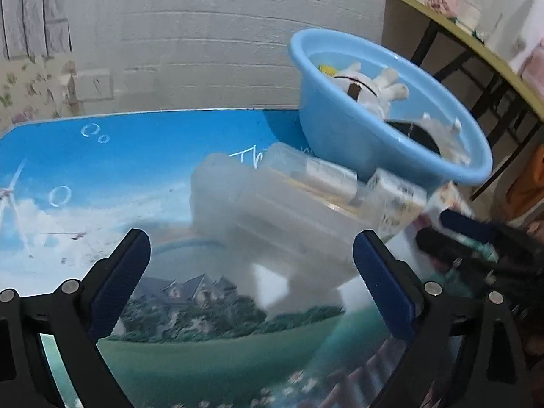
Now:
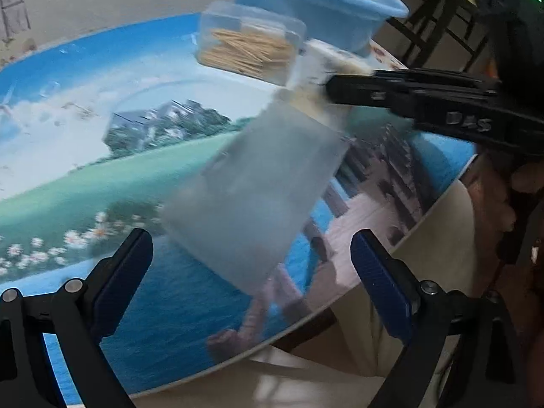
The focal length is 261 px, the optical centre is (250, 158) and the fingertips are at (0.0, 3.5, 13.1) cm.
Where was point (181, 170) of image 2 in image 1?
[203, 374]
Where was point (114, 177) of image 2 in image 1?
[125, 363]
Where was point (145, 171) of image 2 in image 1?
[162, 366]
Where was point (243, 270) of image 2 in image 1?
out of view
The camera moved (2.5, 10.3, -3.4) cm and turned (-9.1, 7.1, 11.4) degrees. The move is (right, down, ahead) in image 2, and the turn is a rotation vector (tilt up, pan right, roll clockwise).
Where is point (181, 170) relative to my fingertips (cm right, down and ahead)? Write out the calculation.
Same point in image 1: (203, 374)
Lens distortion: too large to triangulate
Depth ≈ 16.1 cm
Right of the camera ≈ -4.4 cm
Down from the camera ≈ 0.8 cm
Offset = (right, down, depth) - fingertips = (-4.4, 0.8, 16.1) - (0.0, 3.5, 13.1) = (-4.4, -2.7, 3.0) cm
Between the fingers? no
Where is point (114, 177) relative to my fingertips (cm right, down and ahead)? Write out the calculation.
Same point in image 1: (125, 363)
Lens distortion: too large to triangulate
Depth ≈ 14.9 cm
Right of the camera ≈ -8.6 cm
Down from the camera ≈ 1.2 cm
Offset = (right, down, depth) - fingertips = (-8.6, 1.2, 14.9) - (0.0, 3.5, 13.1) = (-8.6, -2.3, 1.8) cm
Between the fingers? no
